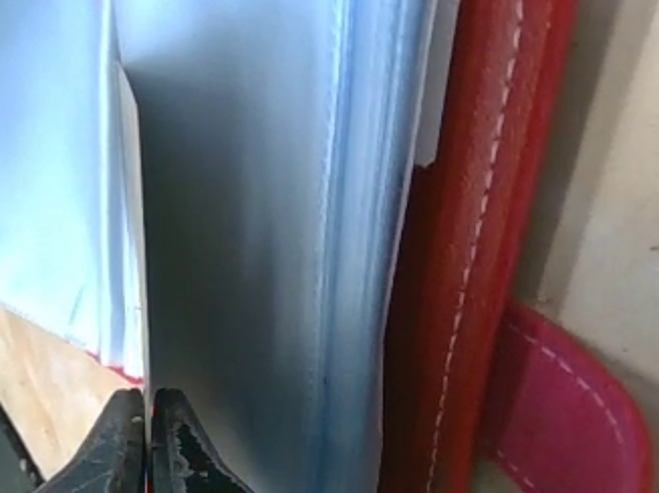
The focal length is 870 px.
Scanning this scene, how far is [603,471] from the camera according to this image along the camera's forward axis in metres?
0.10

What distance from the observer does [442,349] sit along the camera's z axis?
108 millimetres

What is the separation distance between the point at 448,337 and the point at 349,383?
0.048 feet

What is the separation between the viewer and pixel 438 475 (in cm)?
11.3

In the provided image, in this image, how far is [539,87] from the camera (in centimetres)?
9.1

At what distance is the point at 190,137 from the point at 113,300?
0.149ft

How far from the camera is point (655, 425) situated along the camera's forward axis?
96mm

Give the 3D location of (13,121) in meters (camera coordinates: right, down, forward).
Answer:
(-0.063, -0.025, 0.167)

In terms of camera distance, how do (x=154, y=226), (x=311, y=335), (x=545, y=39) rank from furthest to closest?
(x=154, y=226), (x=311, y=335), (x=545, y=39)

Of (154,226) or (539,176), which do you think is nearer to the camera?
(539,176)

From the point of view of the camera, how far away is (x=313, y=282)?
113 mm

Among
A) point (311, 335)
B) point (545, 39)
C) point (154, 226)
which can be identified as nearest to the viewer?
point (545, 39)

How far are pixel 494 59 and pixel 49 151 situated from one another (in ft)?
0.33

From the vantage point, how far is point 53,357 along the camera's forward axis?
22.8 centimetres

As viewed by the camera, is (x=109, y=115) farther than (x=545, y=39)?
Yes

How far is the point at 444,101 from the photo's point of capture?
100mm

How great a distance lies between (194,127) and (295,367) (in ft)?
0.13

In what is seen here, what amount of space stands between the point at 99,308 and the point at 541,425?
93 mm

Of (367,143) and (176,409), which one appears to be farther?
(176,409)

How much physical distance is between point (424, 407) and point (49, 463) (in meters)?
0.18

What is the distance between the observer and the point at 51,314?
0.18 metres

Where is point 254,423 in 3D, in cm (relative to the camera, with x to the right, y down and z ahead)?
(-1.2, 2.7, 13.1)

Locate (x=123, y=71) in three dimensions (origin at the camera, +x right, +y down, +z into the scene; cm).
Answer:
(-3.4, -2.9, 14.1)
